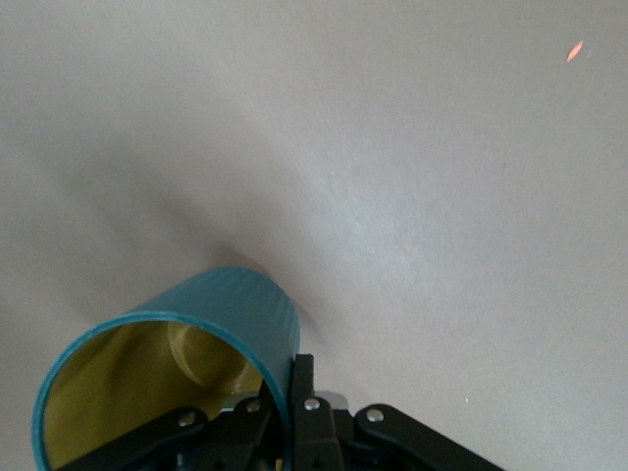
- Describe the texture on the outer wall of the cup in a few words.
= faint lengthwise ridges
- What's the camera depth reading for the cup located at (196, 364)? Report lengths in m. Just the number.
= 0.206
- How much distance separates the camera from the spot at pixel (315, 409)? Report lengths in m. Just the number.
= 0.114
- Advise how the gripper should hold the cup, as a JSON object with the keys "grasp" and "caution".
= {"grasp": "pinch the wall at the rim, with one finger inside and one outside", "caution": "grip gently to avoid bending or cracking the wall"}
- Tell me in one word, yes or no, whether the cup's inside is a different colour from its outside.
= Yes
